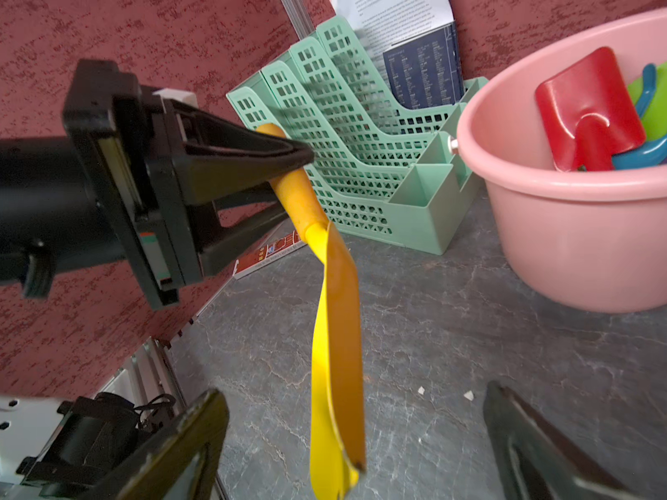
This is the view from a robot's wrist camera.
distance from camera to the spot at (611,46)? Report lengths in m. approximately 0.240 meters
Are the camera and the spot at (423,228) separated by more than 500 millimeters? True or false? false
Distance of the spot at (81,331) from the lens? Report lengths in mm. approximately 571 millimeters
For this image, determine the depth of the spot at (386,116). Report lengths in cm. approximately 59.0 centimeters
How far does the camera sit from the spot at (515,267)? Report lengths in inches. approximately 11.6 inches
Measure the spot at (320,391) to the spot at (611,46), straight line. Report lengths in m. approximately 0.373 meters
